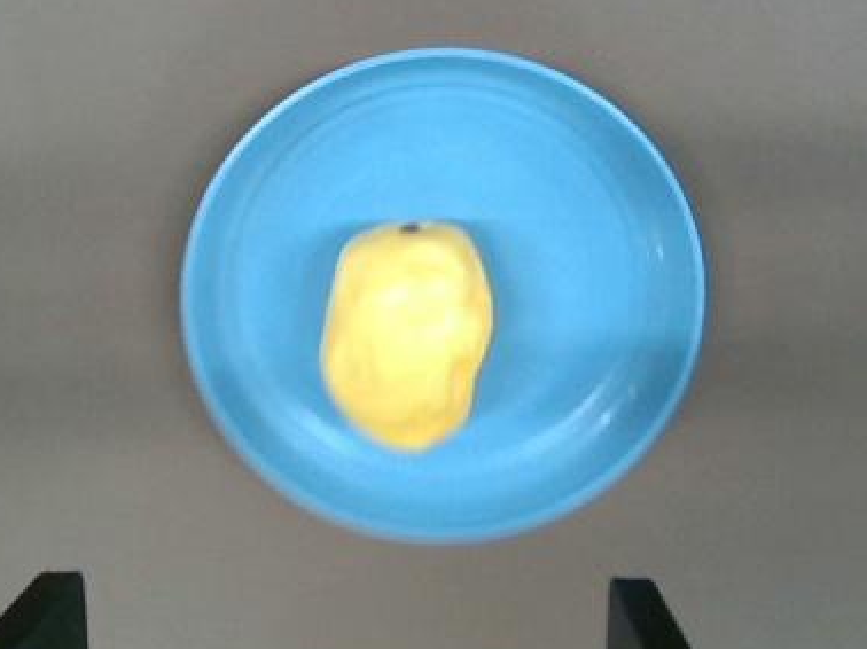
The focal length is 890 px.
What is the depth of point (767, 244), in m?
0.35
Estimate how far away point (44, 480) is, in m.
0.38
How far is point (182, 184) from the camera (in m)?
0.34
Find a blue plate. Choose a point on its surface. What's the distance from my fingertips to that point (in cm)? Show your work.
Where the fingertips would meet: pixel (355, 597), depth ≈ 16.4 cm
Blue plate: pixel (487, 143), depth ≈ 33.5 cm
Forward = object depth − fingertip depth = 33.5 − 16.4 = 17.1 cm
Right of the fingertips ≈ 3.8 cm
Down from the fingertips ≈ -10.9 cm
Total distance = √(forward² + right² + down²) = √(17.1² + 3.8² + (-10.9)²) = 20.6 cm
